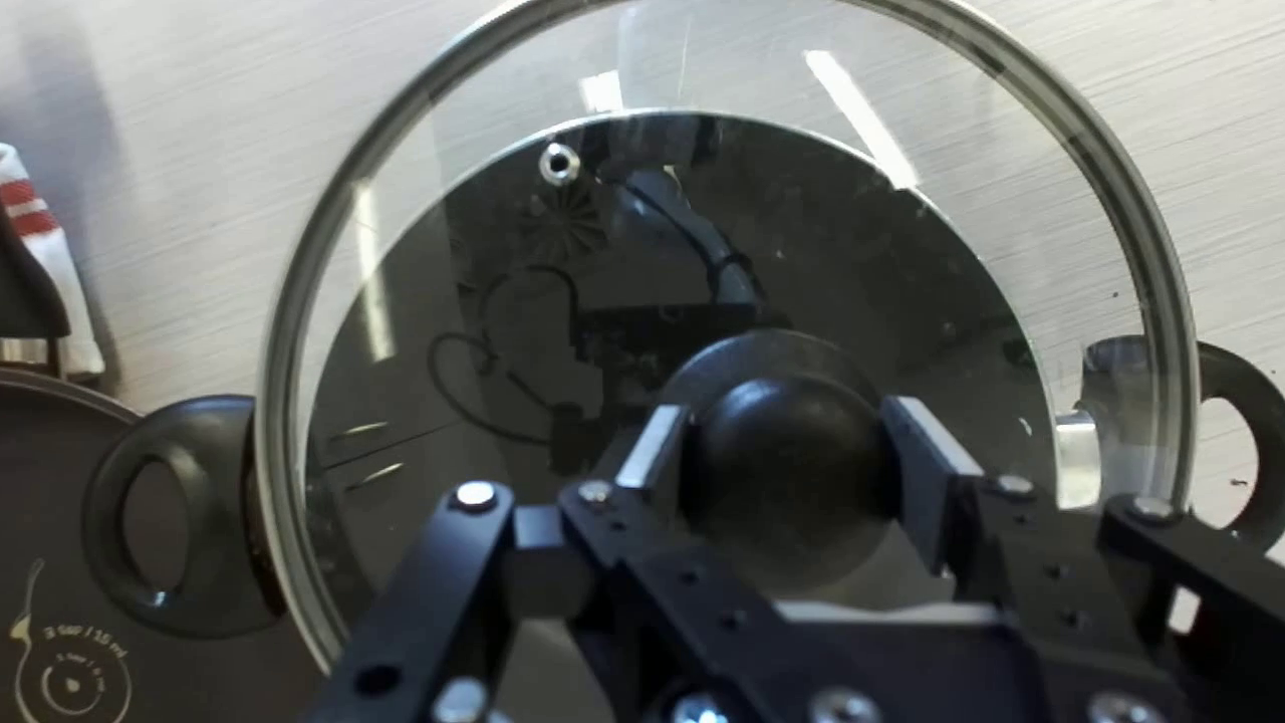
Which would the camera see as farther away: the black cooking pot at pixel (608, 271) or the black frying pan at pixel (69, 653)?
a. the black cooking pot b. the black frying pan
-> b. the black frying pan
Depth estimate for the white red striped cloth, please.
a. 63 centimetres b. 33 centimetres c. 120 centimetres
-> b. 33 centimetres
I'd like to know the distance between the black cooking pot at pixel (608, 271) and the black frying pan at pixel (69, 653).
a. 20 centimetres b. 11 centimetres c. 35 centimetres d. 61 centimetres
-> c. 35 centimetres
